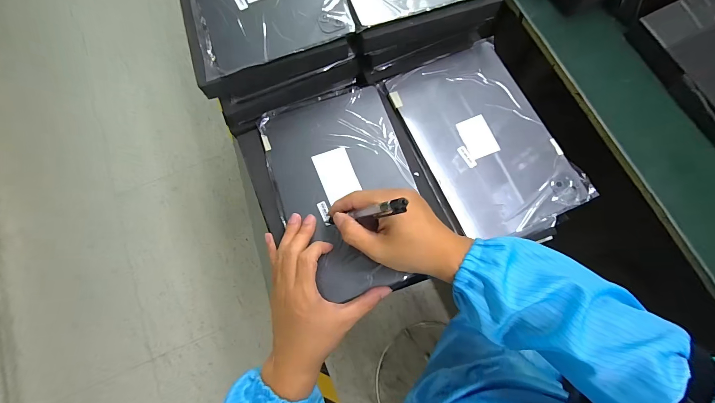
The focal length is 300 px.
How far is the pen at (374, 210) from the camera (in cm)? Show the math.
Edges: (351, 217), (408, 203)
True size parallel to the image plane ≈ 5.9 cm
Size in pixels = √((408 - 351)² + (217 - 203)²) = 59 px
Depth = focal length × true size / size in pixels = 300 × 5.9 / 59 = 30.0 cm
